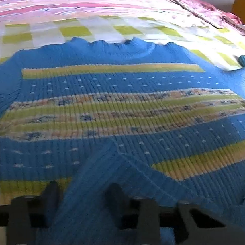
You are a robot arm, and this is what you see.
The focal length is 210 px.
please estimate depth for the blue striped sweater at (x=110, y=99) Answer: ~24.3 cm
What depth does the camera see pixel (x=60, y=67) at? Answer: ~27.0 cm
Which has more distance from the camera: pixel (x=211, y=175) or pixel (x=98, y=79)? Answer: pixel (x=98, y=79)
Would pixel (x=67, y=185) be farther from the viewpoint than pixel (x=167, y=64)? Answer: no
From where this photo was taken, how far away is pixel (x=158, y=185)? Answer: ~16.5 cm
